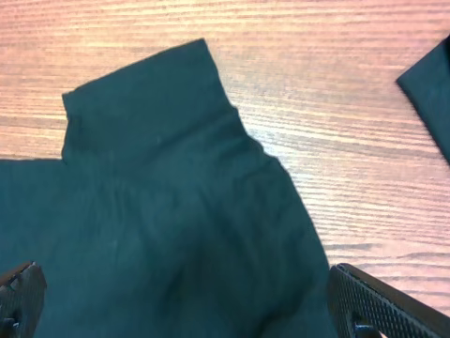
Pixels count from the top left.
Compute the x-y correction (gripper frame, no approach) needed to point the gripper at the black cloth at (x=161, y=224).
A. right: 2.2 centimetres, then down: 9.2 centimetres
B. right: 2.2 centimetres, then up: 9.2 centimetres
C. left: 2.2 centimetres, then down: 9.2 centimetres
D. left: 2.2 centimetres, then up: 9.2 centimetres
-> C. left: 2.2 centimetres, then down: 9.2 centimetres
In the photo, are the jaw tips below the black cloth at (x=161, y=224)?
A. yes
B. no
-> A. yes
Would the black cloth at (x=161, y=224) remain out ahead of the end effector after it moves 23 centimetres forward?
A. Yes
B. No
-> B. No
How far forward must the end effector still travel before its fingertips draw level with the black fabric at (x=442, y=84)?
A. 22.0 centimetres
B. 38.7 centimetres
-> A. 22.0 centimetres
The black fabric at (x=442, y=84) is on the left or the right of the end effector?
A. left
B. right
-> B. right
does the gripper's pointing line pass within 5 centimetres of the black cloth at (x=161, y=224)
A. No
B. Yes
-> A. No
